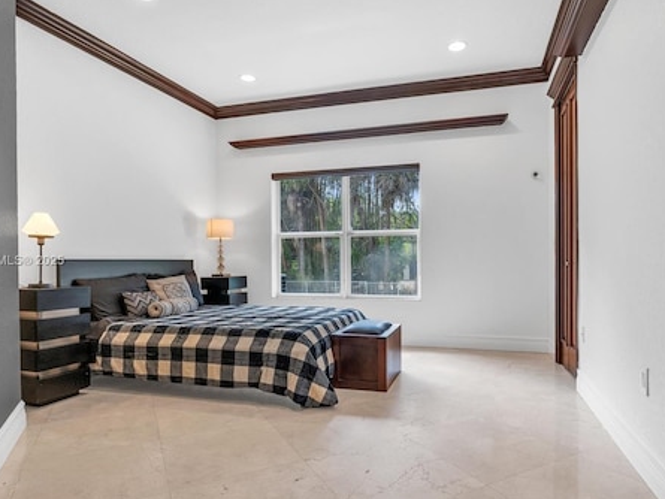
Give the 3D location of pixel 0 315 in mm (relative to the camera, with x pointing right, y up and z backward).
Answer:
(-1551, -314, -2280)

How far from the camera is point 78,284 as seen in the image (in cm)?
387

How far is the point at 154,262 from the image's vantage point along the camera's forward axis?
189 inches

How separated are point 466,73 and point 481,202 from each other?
130 centimetres

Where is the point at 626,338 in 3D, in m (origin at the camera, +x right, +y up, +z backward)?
(1.52, -0.46, -2.37)

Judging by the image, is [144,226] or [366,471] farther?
[144,226]

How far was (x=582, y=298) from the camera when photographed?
3344 mm

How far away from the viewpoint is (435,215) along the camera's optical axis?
16.5 ft

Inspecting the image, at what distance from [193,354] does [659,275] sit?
2778 mm

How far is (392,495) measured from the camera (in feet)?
6.08

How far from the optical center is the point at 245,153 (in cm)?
587

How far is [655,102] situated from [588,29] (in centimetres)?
130

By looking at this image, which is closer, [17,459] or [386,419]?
[17,459]

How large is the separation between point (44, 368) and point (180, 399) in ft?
2.83

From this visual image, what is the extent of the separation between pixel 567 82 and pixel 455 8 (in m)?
1.15

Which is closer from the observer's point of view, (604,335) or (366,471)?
(366,471)

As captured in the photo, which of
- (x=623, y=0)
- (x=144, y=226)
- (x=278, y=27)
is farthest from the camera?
(x=144, y=226)

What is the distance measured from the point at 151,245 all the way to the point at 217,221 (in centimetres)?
82

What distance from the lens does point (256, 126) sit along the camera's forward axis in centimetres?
581

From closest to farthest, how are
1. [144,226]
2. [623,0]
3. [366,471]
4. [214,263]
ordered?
[366,471], [623,0], [144,226], [214,263]

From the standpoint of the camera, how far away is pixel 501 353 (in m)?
4.63

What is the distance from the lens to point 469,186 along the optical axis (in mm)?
4922

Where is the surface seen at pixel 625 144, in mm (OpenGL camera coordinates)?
(1524, 546, -2422)
